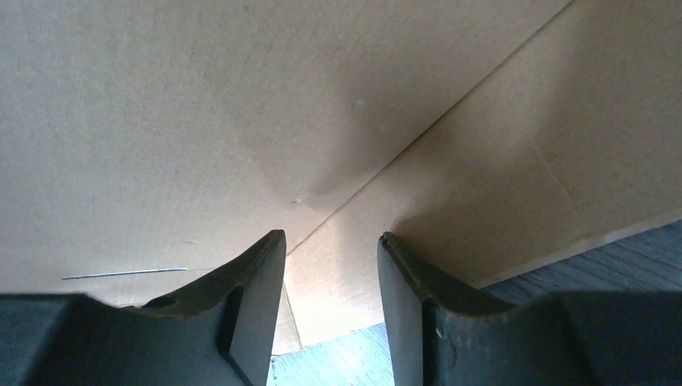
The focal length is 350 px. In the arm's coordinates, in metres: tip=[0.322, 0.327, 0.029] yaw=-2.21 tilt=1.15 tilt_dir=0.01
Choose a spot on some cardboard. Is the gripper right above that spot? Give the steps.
Cardboard: pixel (540, 174)
Spot straight below the gripper: (360, 235)
Offset right in the image ≈ 0.078 m
Offset up in the image ≈ 0.026 m
Image right, in the arm's axes = (cos(yaw), sin(yaw)) = (cos(-2.21), sin(-2.21)) = (-0.597, -0.803)
Image up, in the arm's axes = (-sin(yaw), cos(yaw)) = (0.803, -0.597)
Move = offset right * image right + offset up * image up = 0.078 * (-0.597, -0.803) + 0.026 * (0.803, -0.597) = (-0.026, -0.078) m
New position = tip + move = (0.322, 0.327) + (-0.026, -0.078) = (0.296, 0.249) m
Length of the move = sqrt((-0.026)^2 + (-0.078)^2) = 0.082 m
Lined up (within 0.02 m)? 0.082 >= 0.02, so no
